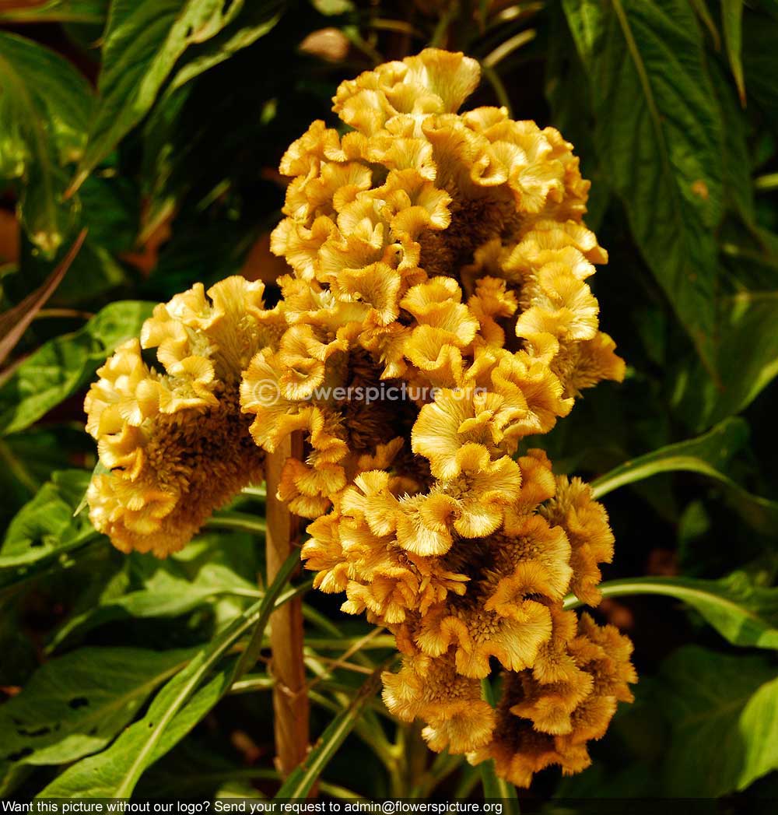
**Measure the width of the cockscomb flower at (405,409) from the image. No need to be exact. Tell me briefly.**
Close to 137 millimeters.

